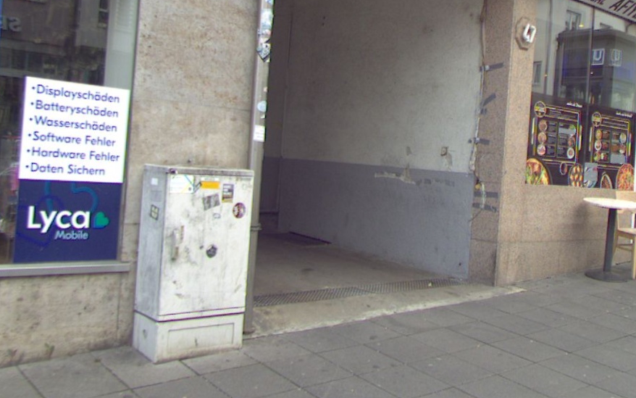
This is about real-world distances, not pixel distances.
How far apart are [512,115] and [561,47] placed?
11.8 ft

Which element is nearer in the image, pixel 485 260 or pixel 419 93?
pixel 485 260

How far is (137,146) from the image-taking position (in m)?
4.36

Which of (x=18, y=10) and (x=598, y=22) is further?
(x=598, y=22)

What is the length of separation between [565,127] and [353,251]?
8.41ft

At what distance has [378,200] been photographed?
7910mm

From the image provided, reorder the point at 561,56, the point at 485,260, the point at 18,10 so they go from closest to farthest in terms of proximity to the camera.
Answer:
the point at 485,260 → the point at 18,10 → the point at 561,56

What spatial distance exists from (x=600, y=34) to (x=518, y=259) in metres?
3.95

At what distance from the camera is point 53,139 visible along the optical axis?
411 centimetres

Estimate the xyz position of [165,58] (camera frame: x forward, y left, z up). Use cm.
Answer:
(441, 93, 83)

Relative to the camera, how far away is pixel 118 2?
4631 mm

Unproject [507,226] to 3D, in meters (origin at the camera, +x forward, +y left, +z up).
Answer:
(6.64, -1.76, -0.25)

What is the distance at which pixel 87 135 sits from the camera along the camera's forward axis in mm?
4234

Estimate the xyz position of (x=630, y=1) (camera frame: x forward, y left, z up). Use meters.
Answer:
(7.46, -3.34, 2.03)

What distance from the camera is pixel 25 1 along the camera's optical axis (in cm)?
739

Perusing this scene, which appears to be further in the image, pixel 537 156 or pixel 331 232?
pixel 331 232

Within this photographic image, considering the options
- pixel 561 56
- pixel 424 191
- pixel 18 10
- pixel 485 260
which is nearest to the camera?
pixel 485 260

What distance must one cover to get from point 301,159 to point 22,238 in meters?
5.23

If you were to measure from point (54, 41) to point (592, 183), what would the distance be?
5.53m

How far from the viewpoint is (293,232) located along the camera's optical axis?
9.01 meters

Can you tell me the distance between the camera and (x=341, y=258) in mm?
7427

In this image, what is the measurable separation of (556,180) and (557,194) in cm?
13

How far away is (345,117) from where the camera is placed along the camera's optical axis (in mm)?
8367
